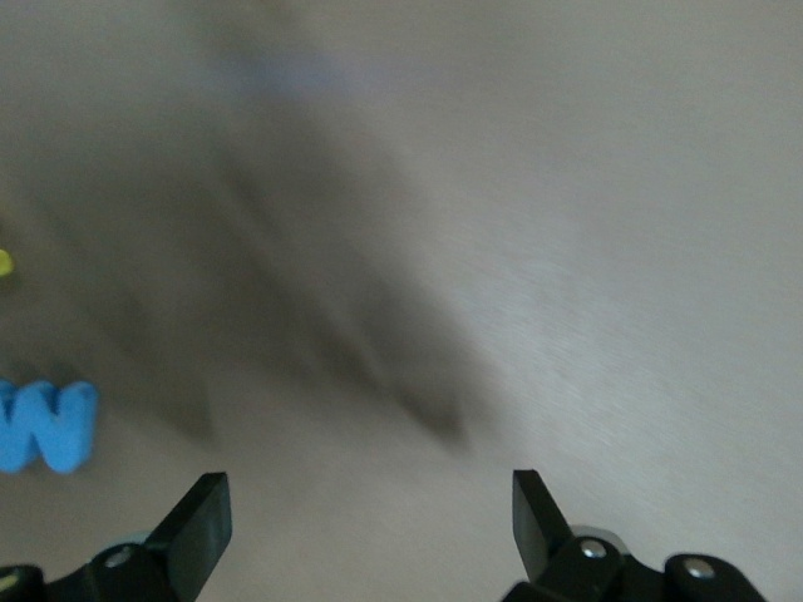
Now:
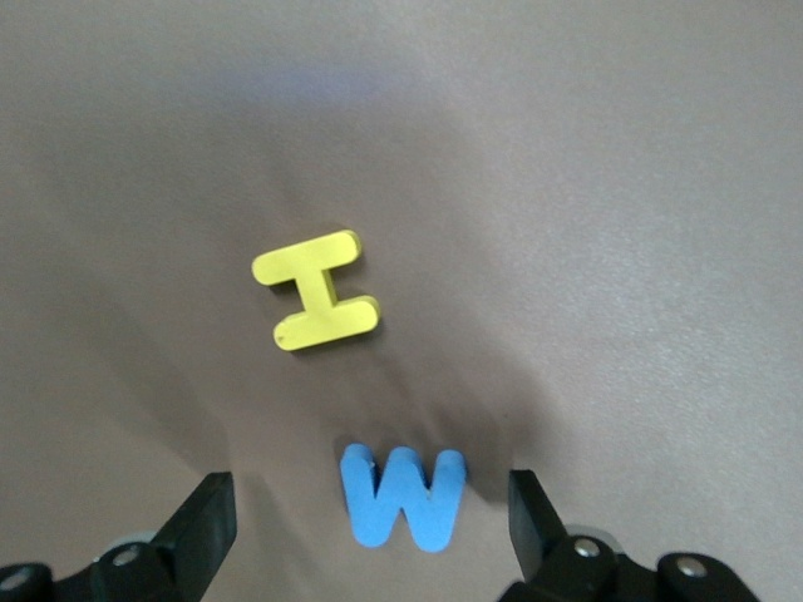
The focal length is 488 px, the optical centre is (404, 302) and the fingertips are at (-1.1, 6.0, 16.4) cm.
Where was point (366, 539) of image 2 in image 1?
[4, 466]
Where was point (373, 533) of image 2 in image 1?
[10, 459]
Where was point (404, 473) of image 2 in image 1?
[34, 403]
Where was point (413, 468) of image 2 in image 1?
[41, 397]
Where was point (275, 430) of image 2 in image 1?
out of view
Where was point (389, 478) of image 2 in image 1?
[20, 408]
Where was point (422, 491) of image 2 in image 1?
[49, 417]
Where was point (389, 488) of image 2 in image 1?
[21, 417]
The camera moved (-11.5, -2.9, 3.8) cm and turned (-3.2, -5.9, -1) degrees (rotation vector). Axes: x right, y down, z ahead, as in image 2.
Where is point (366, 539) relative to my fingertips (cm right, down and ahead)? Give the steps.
Same point in image 1: (4, 466)
Lens distortion: small
With the camera's turn undone = (4, 466) rotated by (3.2, 5.9, 1) degrees = (85, 420)
Disparity in x = 85 - 366 = -281 px
Pixels from centre = 85 - 404 = -319 px
Depth = (focal length × move right - pixels from centre × move ahead) / disparity = (488 × (-11.5) - (-319) × 3.8) / (-281) = (-5612 - (-1212.2)) / (-281) = -4399.8 / (-281) = 15.7 cm
Right of the camera = (x - centre x) × depth / focal length = (366 - 404) × 15.7 / 488 = -1.2 cm
Down from the camera = (y - centre y) × depth / focal length = (539 - 302) × 15.7 / 488 = 7.6 cm
From the fingertips = (right, down, depth) - fingertips = (-1.2, 7.6, 15.7) - (-1.1, 6.0, 16.4) = (-0.1, 1.6, -0.7) cm
Between the fingers? maybe
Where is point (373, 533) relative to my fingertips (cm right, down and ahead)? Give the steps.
Same point in image 1: (10, 459)
Lens distortion: small
With the camera's turn undone = (10, 459) rotated by (3.2, 5.9, 1) degrees = (90, 414)
Disparity in x = 90 - 373 = -283 px
Pixels from centre = 90 - 404 = -314 px
Depth = (focal length × move right - pixels from centre × move ahead) / disparity = (488 × (-11.5) - (-314) × 3.8) / (-283) = (-5612 - (-1193.2)) / (-283) = -4418.8 / (-283) = 15.6 cm
Right of the camera = (x - centre x) × depth / focal length = (373 - 404) × 15.6 / 488 = -1.0 cm
Down from the camera = (y - centre y) × depth / focal length = (533 - 302) × 15.6 / 488 = 7.4 cm
From the fingertips = (right, down, depth) - fingertips = (-1.0, 7.4, 15.6) - (-1.1, 6.0, 16.4) = (0.1, 1.4, -0.8) cm
Between the fingers? maybe
